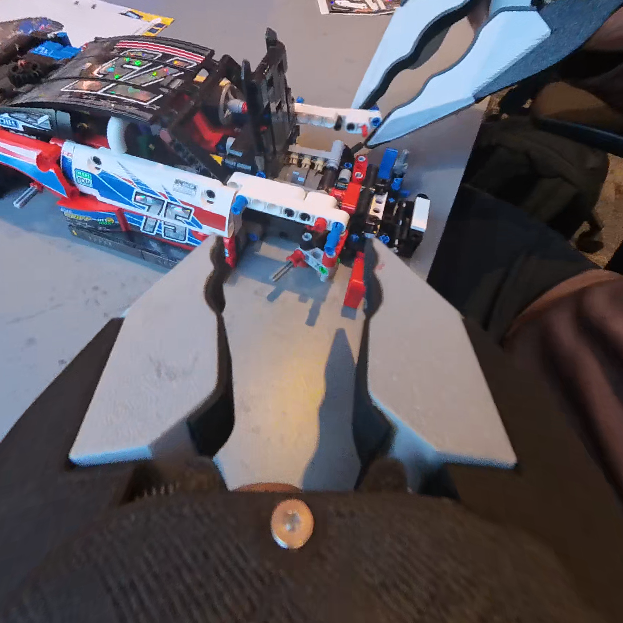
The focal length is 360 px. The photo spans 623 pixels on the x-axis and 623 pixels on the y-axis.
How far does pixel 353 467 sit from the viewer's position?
164 millimetres

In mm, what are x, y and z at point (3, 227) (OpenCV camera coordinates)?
(-183, -51, 200)

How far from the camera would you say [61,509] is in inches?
2.24

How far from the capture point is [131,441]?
0.215 feet

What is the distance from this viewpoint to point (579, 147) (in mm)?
696

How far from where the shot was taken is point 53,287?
18.6cm

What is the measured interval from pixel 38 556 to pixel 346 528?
1.69 inches

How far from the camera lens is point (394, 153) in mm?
236

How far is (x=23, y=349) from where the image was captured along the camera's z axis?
170 mm

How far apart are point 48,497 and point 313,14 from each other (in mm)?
482

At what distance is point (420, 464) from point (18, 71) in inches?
10.76

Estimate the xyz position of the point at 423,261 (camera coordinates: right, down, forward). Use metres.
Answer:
(0.068, -0.033, 0.221)

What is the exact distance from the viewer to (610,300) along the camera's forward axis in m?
0.226

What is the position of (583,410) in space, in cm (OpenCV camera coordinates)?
(13.6, 4.7, 19.4)

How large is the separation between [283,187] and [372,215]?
6.0 centimetres

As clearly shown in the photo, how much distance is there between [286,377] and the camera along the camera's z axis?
0.179 meters

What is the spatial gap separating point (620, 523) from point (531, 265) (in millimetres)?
318
